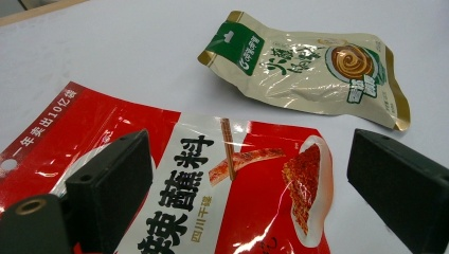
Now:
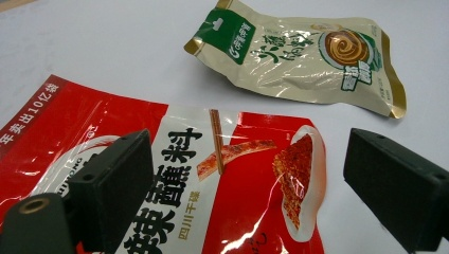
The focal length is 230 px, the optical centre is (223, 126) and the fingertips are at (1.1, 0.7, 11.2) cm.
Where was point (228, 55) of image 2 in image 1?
[239, 66]
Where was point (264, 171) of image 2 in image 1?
[274, 178]
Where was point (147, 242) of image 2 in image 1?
[161, 244]
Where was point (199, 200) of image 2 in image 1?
[211, 205]
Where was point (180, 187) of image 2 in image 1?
[193, 192]
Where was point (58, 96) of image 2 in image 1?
[76, 102]
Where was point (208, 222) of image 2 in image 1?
[219, 226]
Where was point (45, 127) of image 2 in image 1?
[63, 131]
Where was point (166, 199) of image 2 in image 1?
[179, 203]
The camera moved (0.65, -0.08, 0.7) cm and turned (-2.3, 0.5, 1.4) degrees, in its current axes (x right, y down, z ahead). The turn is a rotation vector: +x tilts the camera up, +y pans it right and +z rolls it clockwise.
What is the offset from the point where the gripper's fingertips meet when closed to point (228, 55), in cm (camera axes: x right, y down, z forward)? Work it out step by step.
Match in image 1: (239, 66)
Lens distortion: small
Without the rotation = (239, 66) rotated by (2.3, -0.5, -1.4) degrees = (236, 56)
Parallax in x = 236 - 228 = 8 px, too small to triangulate
Estimated depth: about 19.8 cm
Right of the camera = (x - centre x) * depth / focal length = (228 - 223) * 19.8 / 230 = 0.4 cm
Down from the camera = (y - centre y) * depth / focal length = (55 - 126) * 19.8 / 230 = -6.1 cm
Offset = (right, down, depth) - fingertips = (0.4, -6.1, 19.8) - (1.1, 0.7, 11.2) = (-0.7, -6.8, 8.6) cm
If I closed now, would that point be between the fingertips? no
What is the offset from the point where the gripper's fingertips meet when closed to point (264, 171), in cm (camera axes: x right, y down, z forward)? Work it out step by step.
Match in image 1: (274, 178)
Lens distortion: small
Without the rotation = (274, 178) rotated by (2.3, -0.5, -1.4) degrees = (273, 167)
Parallax in x = 273 - 264 = 9 px, too small to triangulate
Estimated depth: about 13.3 cm
Right of the camera = (x - centre x) * depth / focal length = (264 - 223) * 13.3 / 230 = 2.4 cm
Down from the camera = (y - centre y) * depth / focal length = (171 - 126) * 13.3 / 230 = 2.6 cm
Offset = (right, down, depth) - fingertips = (2.4, 2.6, 13.3) - (1.1, 0.7, 11.2) = (1.3, 1.9, 2.1) cm
If I closed now, would that point be between the fingertips? no
